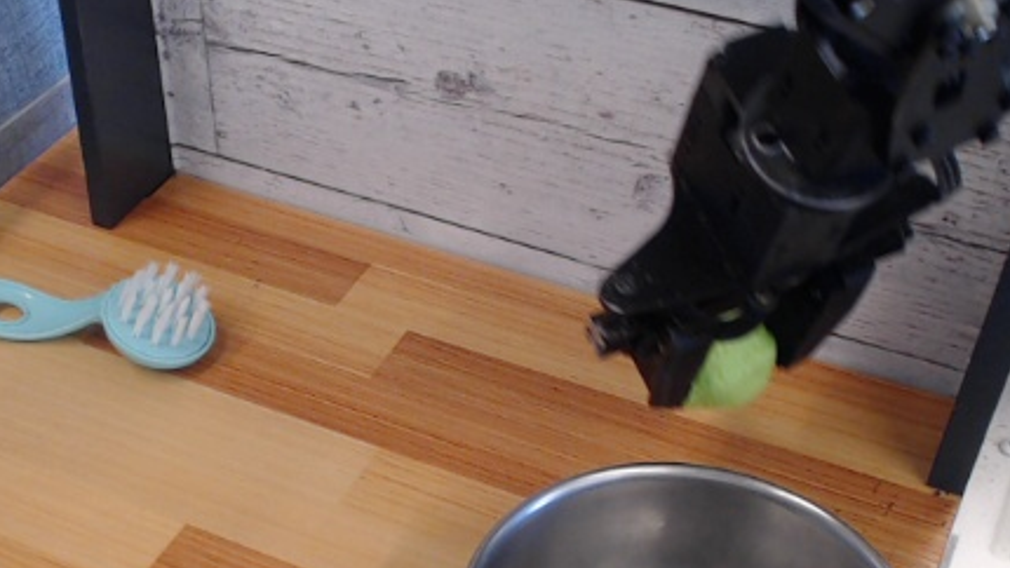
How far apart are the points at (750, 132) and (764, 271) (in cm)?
4.4
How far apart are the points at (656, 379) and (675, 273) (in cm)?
4.0
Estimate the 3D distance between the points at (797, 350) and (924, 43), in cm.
16.4
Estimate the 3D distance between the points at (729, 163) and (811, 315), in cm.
7.6
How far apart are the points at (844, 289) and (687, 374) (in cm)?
5.0
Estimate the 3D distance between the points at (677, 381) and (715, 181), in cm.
6.4
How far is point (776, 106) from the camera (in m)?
0.345
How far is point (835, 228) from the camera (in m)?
0.376
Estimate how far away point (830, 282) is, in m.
0.412
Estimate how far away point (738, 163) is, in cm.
36.6
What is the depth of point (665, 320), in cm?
39.6
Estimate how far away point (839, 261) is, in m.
0.411
